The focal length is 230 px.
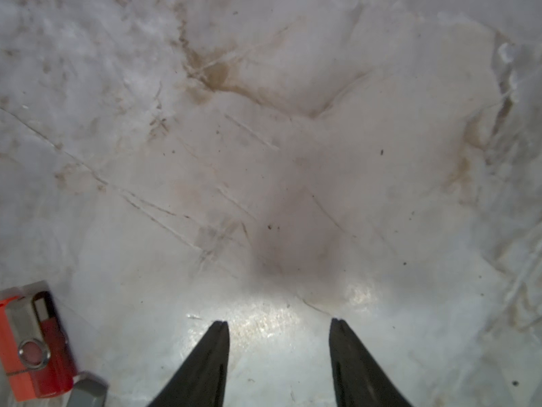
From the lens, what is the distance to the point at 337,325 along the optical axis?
8.8 cm

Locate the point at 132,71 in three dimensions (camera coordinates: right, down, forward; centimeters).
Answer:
(-6.9, -6.2, 11.7)

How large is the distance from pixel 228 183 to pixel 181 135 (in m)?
0.03

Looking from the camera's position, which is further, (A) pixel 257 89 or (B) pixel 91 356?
(B) pixel 91 356

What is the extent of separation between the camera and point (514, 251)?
104mm

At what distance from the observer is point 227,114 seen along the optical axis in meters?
0.11

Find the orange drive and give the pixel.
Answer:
(5, 349)

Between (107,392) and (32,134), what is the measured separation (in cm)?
14.2

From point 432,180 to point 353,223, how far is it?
0.135 feet

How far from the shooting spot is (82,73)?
4.75 inches

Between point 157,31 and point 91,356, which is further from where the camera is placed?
point 91,356

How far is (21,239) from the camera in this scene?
0.443 ft

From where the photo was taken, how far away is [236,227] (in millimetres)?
119

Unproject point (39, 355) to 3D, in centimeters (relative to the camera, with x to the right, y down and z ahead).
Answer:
(-12.6, 7.7, 13.0)

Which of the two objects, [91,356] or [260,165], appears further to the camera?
[91,356]

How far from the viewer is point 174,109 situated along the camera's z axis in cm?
11.7

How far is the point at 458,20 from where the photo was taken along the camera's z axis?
0.319ft

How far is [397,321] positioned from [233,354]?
0.292 feet
